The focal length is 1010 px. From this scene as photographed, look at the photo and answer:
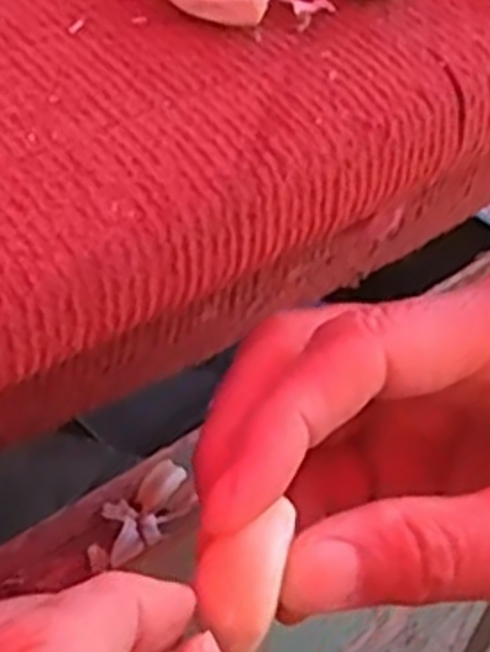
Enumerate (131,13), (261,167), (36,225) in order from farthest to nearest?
1. (131,13)
2. (261,167)
3. (36,225)

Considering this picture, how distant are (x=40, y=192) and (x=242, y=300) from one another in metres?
0.09

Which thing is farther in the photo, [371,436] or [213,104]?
[371,436]

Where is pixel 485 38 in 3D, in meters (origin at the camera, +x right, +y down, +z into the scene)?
(0.060, -0.072, 0.254)

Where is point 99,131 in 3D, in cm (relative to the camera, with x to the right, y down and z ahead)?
(-3.1, -4.1, 21.1)

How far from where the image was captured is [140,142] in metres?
0.21

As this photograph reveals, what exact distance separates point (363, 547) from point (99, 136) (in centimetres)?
10.0

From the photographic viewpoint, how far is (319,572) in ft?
0.64

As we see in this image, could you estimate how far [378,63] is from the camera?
241mm

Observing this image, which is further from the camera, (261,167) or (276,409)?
(261,167)

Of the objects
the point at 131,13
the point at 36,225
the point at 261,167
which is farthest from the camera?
the point at 131,13

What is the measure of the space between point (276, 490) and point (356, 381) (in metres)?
0.03

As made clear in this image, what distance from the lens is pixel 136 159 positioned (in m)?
0.21

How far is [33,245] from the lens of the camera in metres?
0.19

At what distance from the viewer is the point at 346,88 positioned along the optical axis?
23.3 cm

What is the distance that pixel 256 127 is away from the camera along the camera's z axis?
0.22 metres

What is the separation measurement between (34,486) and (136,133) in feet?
1.39

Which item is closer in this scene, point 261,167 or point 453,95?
point 261,167

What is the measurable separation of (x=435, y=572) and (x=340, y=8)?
5.59 inches

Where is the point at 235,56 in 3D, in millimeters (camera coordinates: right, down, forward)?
(-2, -63, 235)

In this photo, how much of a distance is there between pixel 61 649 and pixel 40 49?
0.14 m

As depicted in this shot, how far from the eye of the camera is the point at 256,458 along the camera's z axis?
0.627 ft

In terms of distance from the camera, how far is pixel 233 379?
21.9 centimetres
